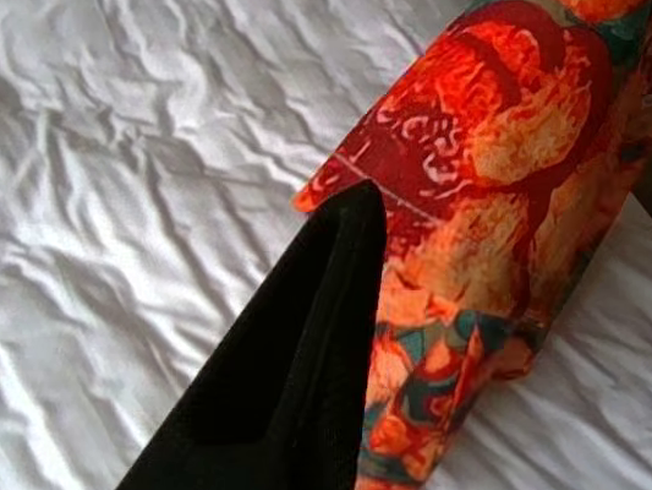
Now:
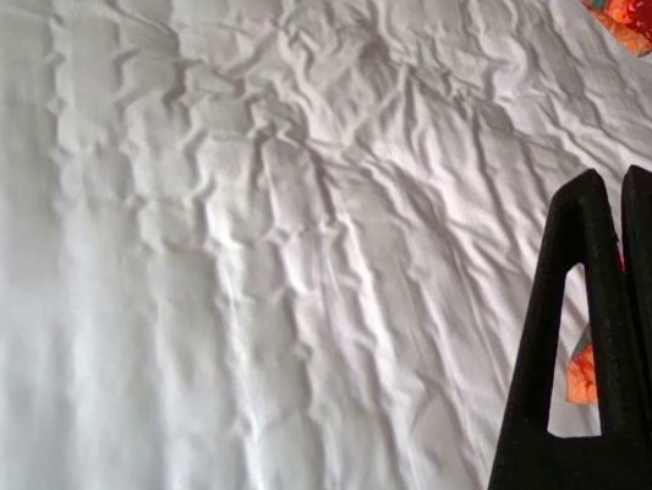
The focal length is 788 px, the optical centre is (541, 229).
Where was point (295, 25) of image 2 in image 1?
out of view
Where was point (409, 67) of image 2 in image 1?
[50, 115]
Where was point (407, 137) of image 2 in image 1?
[62, 211]
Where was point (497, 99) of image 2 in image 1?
[178, 133]
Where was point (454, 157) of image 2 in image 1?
[130, 223]
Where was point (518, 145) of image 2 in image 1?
[211, 188]
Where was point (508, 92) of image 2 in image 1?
[190, 121]
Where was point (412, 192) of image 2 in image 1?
[82, 282]
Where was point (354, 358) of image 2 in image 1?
out of view
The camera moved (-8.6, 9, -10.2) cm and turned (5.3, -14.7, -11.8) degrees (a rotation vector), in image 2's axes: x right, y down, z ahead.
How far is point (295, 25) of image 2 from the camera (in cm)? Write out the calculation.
In image 1: out of view, so can't triangulate
Estimated depth ≈ 98.2 cm
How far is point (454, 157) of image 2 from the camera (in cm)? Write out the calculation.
In image 1: (130, 223)
Lens distortion: small
With the camera's turn undone = (130, 223) rotated by (-5.3, 14.7, 11.8) degrees = (362, 236)
Disparity in x = 362 − 454 = -92 px
Pixels from centre = 362 − 541 = -179 px
Depth = (focal length × move right − pixels from centre × move ahead) / disparity = (788 × (-8.6) − (-179) × (-10.2)) / (-92) = (-6776.8 − 1825.8) / (-92) = -8602.6 / (-92) = 93.5 cm
